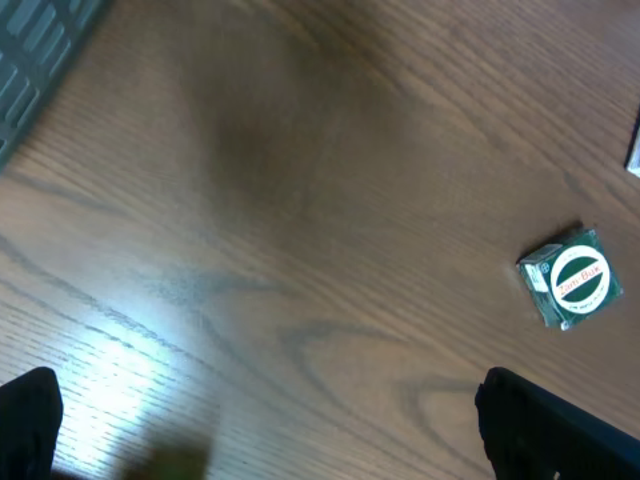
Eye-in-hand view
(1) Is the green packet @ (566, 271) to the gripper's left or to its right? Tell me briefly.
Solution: Easy: right.
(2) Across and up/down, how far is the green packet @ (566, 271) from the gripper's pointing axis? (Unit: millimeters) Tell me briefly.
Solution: Shift 245 mm right and 104 mm down.
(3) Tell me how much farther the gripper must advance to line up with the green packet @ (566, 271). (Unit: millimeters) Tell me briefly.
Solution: About 234 mm along the axis.
